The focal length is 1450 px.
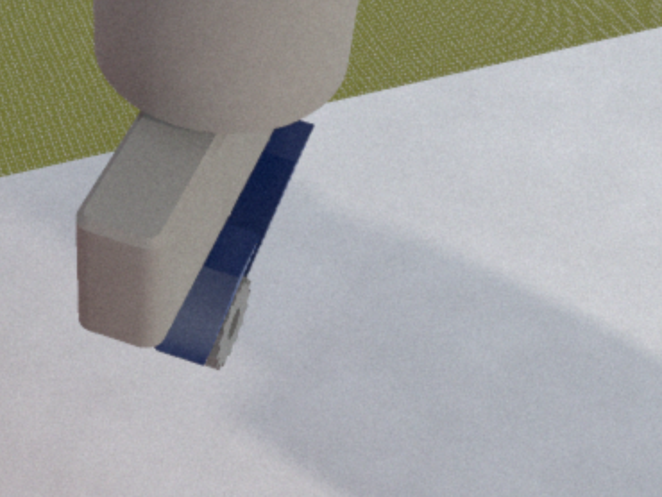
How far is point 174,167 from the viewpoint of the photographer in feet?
1.235

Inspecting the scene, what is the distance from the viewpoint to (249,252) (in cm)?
42.7

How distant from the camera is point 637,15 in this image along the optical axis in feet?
7.698

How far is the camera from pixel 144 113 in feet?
1.273

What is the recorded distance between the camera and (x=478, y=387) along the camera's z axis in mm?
578

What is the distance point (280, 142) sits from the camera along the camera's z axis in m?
0.458

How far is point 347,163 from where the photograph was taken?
2.273ft

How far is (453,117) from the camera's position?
72.0 cm

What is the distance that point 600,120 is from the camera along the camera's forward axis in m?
0.715
